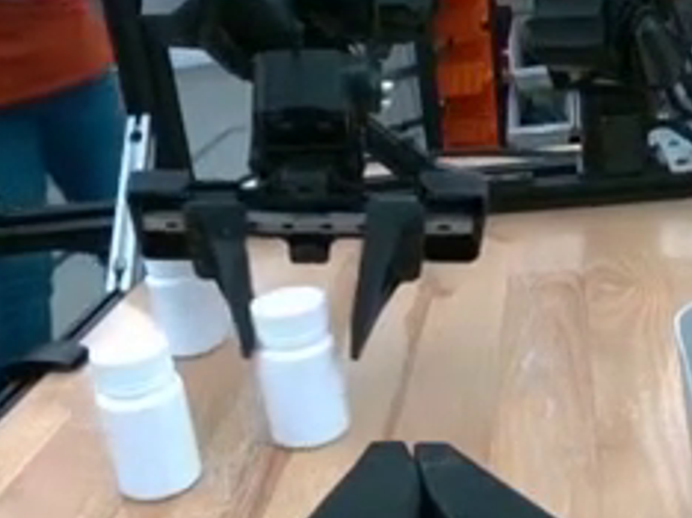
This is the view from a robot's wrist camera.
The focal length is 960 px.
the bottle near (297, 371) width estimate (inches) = 1.5
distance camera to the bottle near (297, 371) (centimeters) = 44.4
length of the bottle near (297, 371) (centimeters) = 7.7
